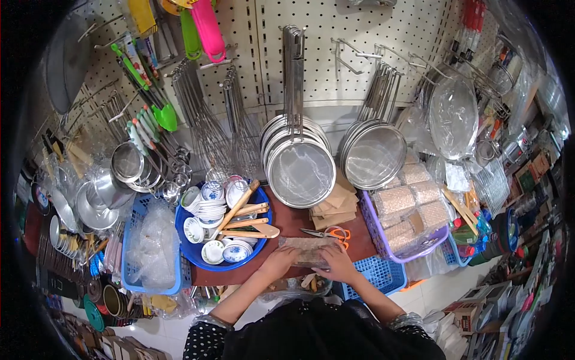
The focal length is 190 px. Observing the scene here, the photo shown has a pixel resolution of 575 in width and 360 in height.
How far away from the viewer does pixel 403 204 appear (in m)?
0.54

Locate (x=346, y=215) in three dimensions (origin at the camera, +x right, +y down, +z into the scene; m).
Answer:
(0.193, 0.126, 0.667)

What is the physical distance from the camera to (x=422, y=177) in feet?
1.96

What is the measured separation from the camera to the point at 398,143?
50.2 cm

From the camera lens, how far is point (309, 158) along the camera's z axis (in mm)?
441

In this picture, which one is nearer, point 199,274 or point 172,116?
point 172,116

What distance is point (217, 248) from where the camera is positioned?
1.838 feet

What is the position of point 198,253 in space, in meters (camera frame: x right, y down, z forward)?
(-0.323, 0.242, 0.525)

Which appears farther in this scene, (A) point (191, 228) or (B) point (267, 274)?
(A) point (191, 228)

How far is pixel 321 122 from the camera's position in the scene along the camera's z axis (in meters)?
0.61

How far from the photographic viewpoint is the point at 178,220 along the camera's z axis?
1.802ft

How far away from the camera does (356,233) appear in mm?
679

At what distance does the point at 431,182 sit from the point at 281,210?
24.32 inches

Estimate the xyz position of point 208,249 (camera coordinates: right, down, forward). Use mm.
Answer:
(-300, 235, 559)

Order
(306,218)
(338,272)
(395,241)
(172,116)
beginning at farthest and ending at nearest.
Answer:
(306,218)
(395,241)
(338,272)
(172,116)

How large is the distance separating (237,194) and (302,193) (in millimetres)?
235

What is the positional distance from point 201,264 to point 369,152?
0.65 metres

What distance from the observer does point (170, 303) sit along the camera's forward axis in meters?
0.67

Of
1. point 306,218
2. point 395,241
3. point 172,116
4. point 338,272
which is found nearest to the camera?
point 172,116

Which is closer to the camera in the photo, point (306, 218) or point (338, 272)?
point (338, 272)

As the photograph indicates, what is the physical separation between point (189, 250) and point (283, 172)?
0.43 meters

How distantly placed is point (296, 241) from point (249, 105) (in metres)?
0.43

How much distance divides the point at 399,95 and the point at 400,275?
1.00 metres
